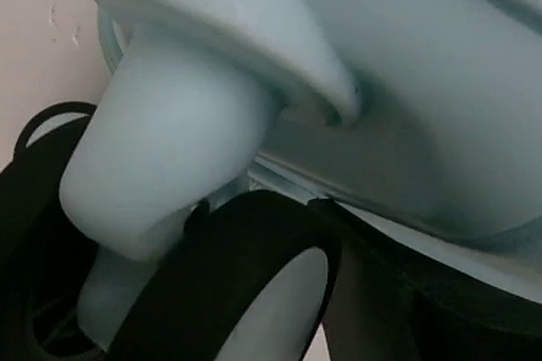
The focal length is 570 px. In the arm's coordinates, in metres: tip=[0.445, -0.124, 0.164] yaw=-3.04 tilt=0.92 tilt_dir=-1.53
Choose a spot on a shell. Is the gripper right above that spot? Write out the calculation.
Shell: at (420, 9)
Where the gripper would land: (167, 205)
Offset right in the image ≈ 0.029 m
Offset up in the image ≈ 0.030 m
Image right, in the arm's axes = (cos(yaw), sin(yaw)) = (cos(-3.04), sin(-3.04)) = (-0.995, -0.101)
Image up, in the arm's axes = (-sin(yaw), cos(yaw)) = (0.101, -0.995)
Move = offset right × image right + offset up × image up = 0.029 × (-0.995, -0.101) + 0.030 × (0.101, -0.995) = (-0.026, -0.033) m
Goal = tip + move = (0.445, -0.124) + (-0.026, -0.033) = (0.419, -0.157) m
Length of the move = √((-0.026)² + (-0.033)²) = 0.042 m
Lined up (within 0.02 m)? 0.042 ≥ 0.02, so no
